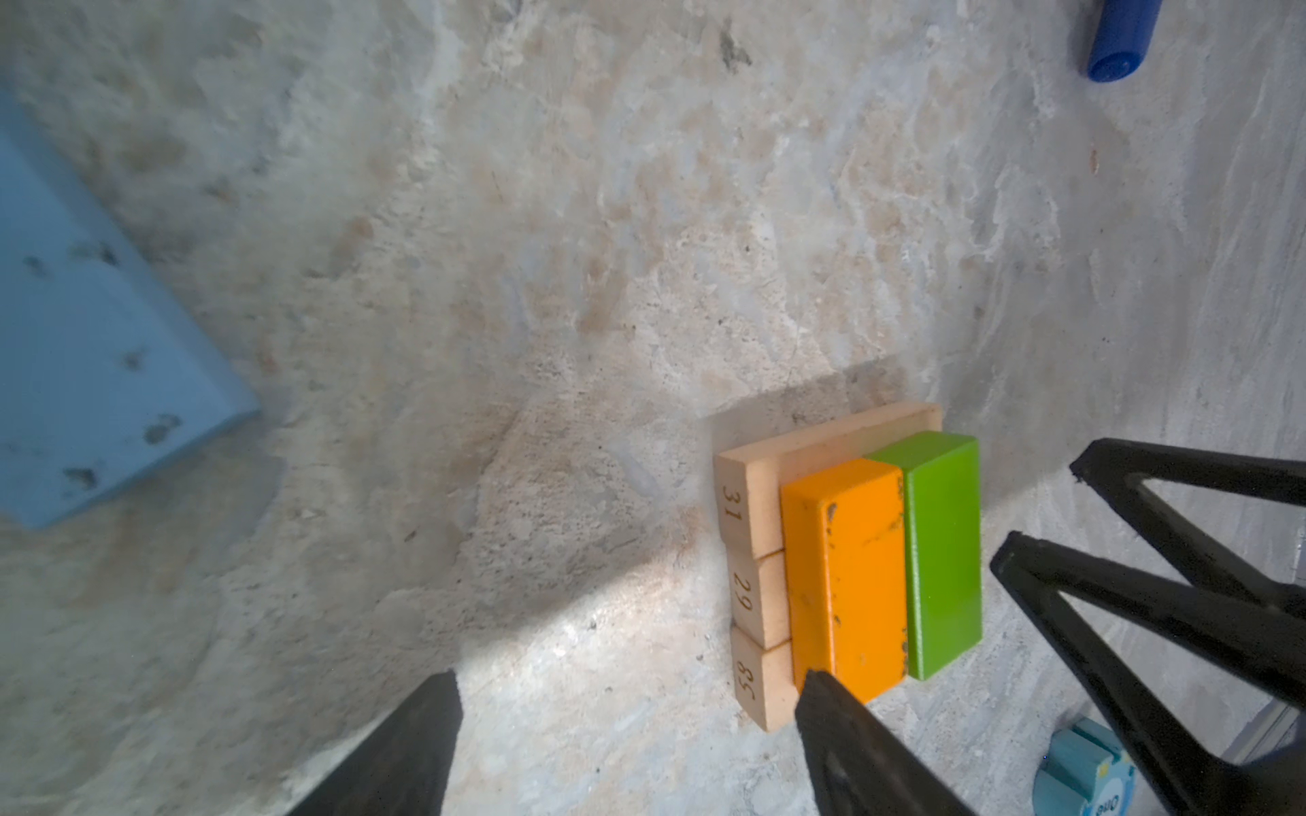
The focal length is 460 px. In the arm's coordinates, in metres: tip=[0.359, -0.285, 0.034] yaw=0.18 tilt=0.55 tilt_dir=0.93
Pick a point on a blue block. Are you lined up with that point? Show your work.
Blue block: pixel (92, 338)
Where the gripper would land: (585, 637)
Offset right in the image ≈ -0.077 m
Offset up in the image ≈ 0.067 m
Image right, in the arm's axes = (cos(yaw), sin(yaw)) = (cos(0.18), sin(0.18)) = (0.984, 0.179)
Image up, in the arm's axes = (-sin(yaw), cos(yaw)) = (-0.179, 0.984)
Move = offset right × image right + offset up × image up = -0.077 × (0.984, 0.179) + 0.067 × (-0.179, 0.984) = (-0.088, 0.052) m
Goal = tip + move = (0.359, -0.285) + (-0.088, 0.052) = (0.271, -0.233) m
Length of the move = √((-0.088)² + 0.052²) = 0.102 m
Lined up (within 0.02 m)? 0.102 ≥ 0.02, so no
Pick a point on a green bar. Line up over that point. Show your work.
Green bar: pixel (943, 543)
Where the gripper would land: (585, 637)
Offset right in the image ≈ 0.092 m
Offset up in the image ≈ 0.020 m
Image right, in the arm's axes = (cos(yaw), sin(yaw)) = (cos(0.18), sin(0.18)) = (0.984, 0.179)
Image up, in the arm's axes = (-sin(yaw), cos(yaw)) = (-0.179, 0.984)
Move = offset right × image right + offset up × image up = 0.092 × (0.984, 0.179) + 0.020 × (-0.179, 0.984) = (0.087, 0.036) m
Goal = tip + move = (0.359, -0.285) + (0.087, 0.036) = (0.446, -0.249) m
Length of the move = √(0.087² + 0.036²) = 0.094 m
Already lined up (within 0.02 m)? 0.094 ≥ 0.02, so no
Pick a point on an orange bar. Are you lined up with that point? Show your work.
Orange bar: pixel (845, 573)
Where the gripper would land: (585, 637)
Offset right in the image ≈ 0.055 m
Offset up in the image ≈ 0.017 m
Image right, in the arm's axes = (cos(yaw), sin(yaw)) = (cos(0.18), sin(0.18)) = (0.984, 0.179)
Image up, in the arm's axes = (-sin(yaw), cos(yaw)) = (-0.179, 0.984)
Move = offset right × image right + offset up × image up = 0.055 × (0.984, 0.179) + 0.017 × (-0.179, 0.984) = (0.051, 0.027) m
Goal = tip + move = (0.359, -0.285) + (0.051, 0.027) = (0.410, -0.258) m
Length of the move = √(0.051² + 0.027²) = 0.058 m
Lined up (within 0.02 m)? 0.058 ≥ 0.02, so no
